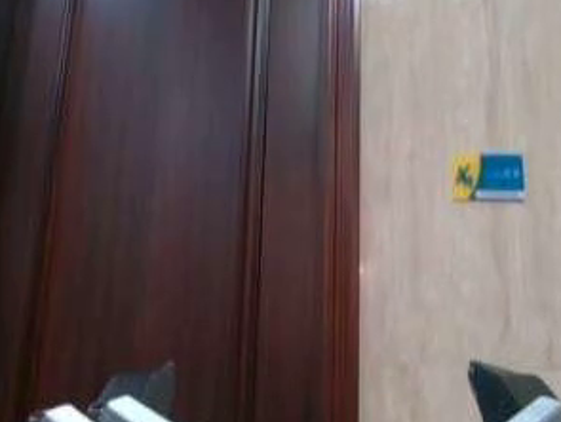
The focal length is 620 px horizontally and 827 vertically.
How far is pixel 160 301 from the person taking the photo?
1141 millimetres

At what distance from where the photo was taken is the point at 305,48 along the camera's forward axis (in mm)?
1206

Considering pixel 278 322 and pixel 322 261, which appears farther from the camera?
pixel 278 322

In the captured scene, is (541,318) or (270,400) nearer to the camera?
(541,318)

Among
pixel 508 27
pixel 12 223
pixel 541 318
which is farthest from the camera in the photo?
pixel 12 223

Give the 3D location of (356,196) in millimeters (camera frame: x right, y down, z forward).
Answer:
(126, -18, 1017)

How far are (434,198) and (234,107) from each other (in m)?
0.413

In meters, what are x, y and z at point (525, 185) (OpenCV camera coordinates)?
(0.403, -0.032, 1.006)

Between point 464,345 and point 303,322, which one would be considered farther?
point 303,322

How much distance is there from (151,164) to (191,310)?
0.768 feet

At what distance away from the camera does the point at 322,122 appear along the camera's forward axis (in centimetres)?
107.3

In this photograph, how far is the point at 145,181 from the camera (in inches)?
47.13

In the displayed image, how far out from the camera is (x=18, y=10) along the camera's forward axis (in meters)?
1.309

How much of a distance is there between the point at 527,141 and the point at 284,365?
502 mm

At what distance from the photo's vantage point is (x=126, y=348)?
44.49 inches

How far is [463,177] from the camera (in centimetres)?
102.1

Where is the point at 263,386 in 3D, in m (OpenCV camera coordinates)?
(-0.029, 0.228, 1.080)

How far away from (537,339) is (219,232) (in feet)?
1.843

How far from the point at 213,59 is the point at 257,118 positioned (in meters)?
0.136

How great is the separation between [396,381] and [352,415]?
8.2 cm

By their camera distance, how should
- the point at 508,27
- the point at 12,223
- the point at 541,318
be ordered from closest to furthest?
the point at 541,318
the point at 508,27
the point at 12,223

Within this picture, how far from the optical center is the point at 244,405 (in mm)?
1080

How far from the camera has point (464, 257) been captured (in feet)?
3.259
